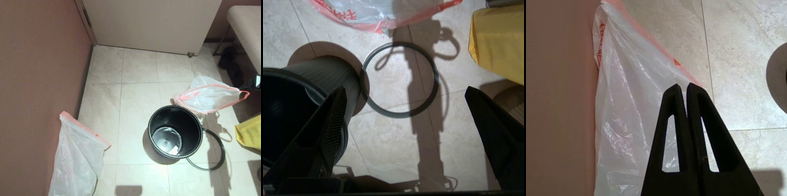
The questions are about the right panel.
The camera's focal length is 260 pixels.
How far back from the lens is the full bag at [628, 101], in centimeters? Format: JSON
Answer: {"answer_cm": 52.2}
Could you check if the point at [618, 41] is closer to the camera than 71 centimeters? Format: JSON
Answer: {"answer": true}
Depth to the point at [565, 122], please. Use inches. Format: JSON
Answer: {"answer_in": 14.9}
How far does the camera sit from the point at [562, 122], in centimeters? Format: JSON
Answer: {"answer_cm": 36.9}
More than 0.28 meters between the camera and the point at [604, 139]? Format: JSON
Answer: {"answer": true}
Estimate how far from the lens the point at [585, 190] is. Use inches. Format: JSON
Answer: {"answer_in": 17.7}
